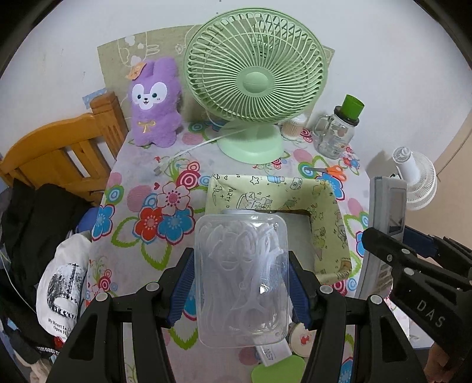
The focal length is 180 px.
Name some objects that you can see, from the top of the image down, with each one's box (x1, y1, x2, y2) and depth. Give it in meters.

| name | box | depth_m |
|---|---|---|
| green desk fan | [184, 8, 327, 164] | 0.188 |
| purple plush toy | [129, 57, 182, 148] | 0.312 |
| green round object | [340, 95, 365, 120] | 0.321 |
| glass mason jar mug | [313, 114, 355, 159] | 0.395 |
| orange scissors | [306, 165, 347, 182] | 0.436 |

